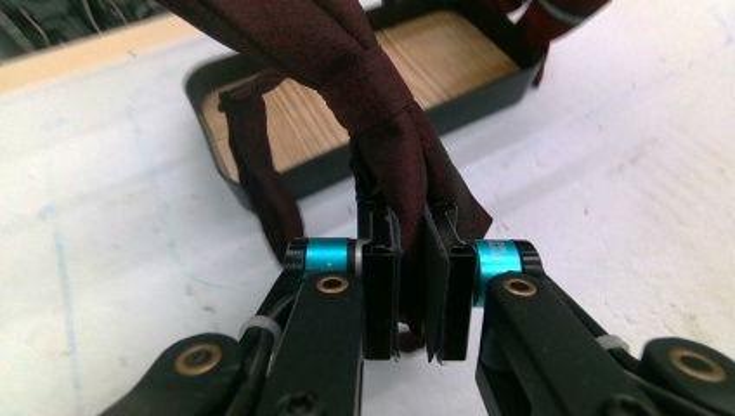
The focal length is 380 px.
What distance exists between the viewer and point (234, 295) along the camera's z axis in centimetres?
18.2

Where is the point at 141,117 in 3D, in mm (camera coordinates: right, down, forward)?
(-147, -59, 242)

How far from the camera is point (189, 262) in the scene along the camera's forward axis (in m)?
0.19

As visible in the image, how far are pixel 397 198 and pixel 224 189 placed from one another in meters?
0.16

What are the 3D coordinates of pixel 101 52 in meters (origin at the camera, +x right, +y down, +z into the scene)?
(-0.216, -0.126, 0.303)

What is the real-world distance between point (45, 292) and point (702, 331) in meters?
0.31

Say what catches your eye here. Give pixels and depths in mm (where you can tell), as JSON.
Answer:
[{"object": "wooden floor", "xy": [434, 59], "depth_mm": 251}, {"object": "bow tie", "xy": [373, 104]}]

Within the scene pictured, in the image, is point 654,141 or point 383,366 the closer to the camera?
point 383,366

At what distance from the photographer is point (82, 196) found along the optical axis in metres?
0.21

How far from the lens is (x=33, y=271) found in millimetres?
190

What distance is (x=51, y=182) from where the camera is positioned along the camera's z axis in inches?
8.56

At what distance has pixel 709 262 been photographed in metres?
0.19

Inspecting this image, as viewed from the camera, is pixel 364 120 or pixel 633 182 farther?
pixel 633 182

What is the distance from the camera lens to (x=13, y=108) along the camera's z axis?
24.7 cm

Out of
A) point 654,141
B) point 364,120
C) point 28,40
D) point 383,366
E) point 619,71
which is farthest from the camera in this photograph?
point 28,40

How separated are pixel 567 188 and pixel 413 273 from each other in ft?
0.54

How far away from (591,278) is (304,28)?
17.8cm

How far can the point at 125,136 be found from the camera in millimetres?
234
